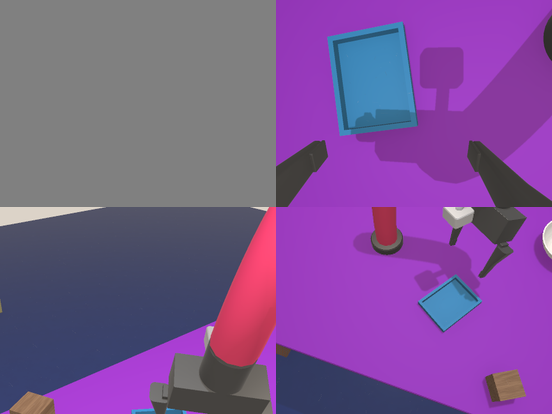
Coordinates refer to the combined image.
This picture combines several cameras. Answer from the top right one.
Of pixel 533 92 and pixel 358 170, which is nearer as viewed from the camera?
pixel 533 92

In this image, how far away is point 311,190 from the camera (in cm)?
21.9

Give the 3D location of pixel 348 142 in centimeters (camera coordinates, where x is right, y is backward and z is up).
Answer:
(-8.7, -21.4, -5.2)

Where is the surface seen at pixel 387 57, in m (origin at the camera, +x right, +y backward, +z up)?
(-0.035, -0.206, 0.059)

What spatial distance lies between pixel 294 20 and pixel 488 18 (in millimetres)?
260

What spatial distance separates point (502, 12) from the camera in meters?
0.194

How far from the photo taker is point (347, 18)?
0.215 m

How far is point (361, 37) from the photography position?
20.5cm

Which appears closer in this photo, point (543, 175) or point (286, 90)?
point (543, 175)

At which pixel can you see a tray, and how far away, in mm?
(372, 79), 208 mm

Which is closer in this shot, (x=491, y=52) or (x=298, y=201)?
(x=491, y=52)

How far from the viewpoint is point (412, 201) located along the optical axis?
0.204 meters

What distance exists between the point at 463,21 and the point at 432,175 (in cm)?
19.6

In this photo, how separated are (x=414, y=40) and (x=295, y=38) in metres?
0.168

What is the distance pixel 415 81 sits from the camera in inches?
8.06

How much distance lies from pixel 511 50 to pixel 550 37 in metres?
0.038

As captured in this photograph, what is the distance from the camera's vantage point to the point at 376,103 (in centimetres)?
20.7

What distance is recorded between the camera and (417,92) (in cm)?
20.4
